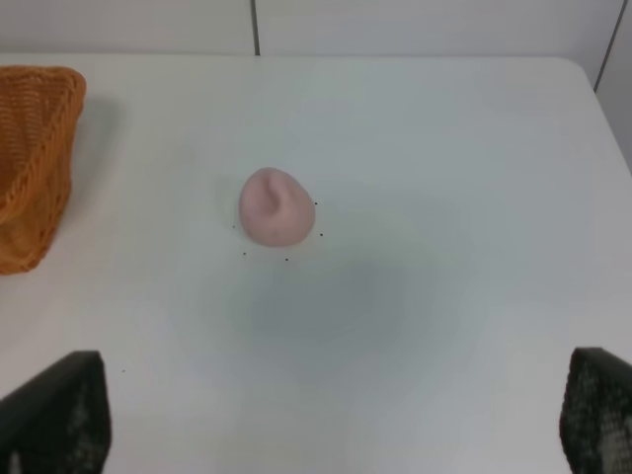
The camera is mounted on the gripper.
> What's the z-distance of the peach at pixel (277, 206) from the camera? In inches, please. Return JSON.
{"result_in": 19.2}
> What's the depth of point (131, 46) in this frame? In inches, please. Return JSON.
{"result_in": 28.4}
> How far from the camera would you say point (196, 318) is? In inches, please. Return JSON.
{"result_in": 17.9}
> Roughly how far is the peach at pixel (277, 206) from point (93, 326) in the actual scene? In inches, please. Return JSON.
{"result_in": 6.6}
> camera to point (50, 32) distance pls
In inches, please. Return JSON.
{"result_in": 28.2}
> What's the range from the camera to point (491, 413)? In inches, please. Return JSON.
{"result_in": 15.7}
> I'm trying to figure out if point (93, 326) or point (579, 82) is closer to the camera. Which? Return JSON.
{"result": "point (93, 326)"}
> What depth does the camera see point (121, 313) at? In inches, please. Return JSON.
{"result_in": 18.1}
